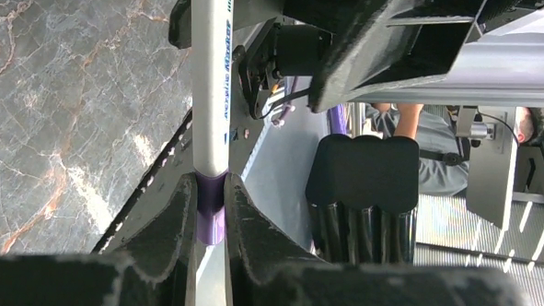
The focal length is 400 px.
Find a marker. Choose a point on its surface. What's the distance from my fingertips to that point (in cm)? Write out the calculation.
Where the fingertips would meet: pixel (211, 181), depth ≈ 14.9 cm
Marker: pixel (214, 47), depth ≈ 11.9 cm
Forward = object depth - fingertip depth = 11.9 - 14.9 = -3.0 cm
Right of the fingertips ≈ 0.1 cm
Down from the fingertips ≈ -4.4 cm
Distance = sqrt(forward^2 + right^2 + down^2) = sqrt((-3.0)^2 + 0.1^2 + (-4.4)^2) = 5.3 cm
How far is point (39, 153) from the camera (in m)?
0.19
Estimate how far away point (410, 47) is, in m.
0.16
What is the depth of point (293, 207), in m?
0.66
